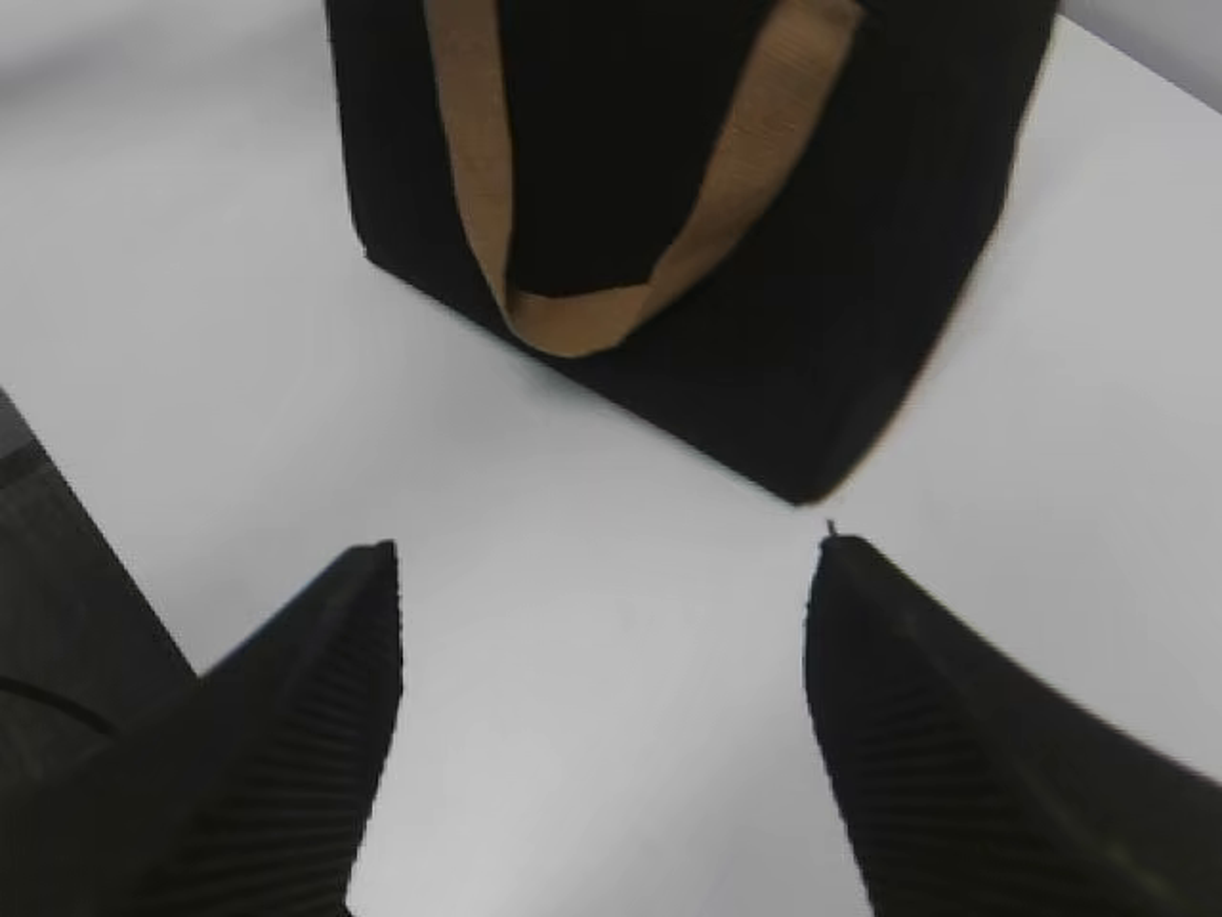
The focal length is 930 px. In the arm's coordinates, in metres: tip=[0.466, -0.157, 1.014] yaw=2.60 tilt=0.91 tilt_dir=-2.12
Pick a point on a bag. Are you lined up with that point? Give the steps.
Bag: pixel (764, 344)
Where the gripper would land, going straight down: (586, 810)
Offset right in the image: about 0.063 m
Offset up in the image: about 0.146 m
Image right, in the arm's axes = (cos(yaw), sin(yaw)) = (cos(2.60), sin(2.60)) = (-0.857, 0.516)
Image up, in the arm's axes = (-sin(yaw), cos(yaw)) = (-0.516, -0.857)
Move = offset right * image right + offset up * image up = 0.063 * (-0.857, 0.516) + 0.146 * (-0.516, -0.857) = (-0.129, -0.093) m
Goal = tip + move = (0.466, -0.157) + (-0.129, -0.093) = (0.337, -0.250) m
Distance to move = sqrt((-0.129)^2 + (-0.093)^2) = 0.159 m
Lined up (within 0.02 m)? 0.159 >= 0.02, so no
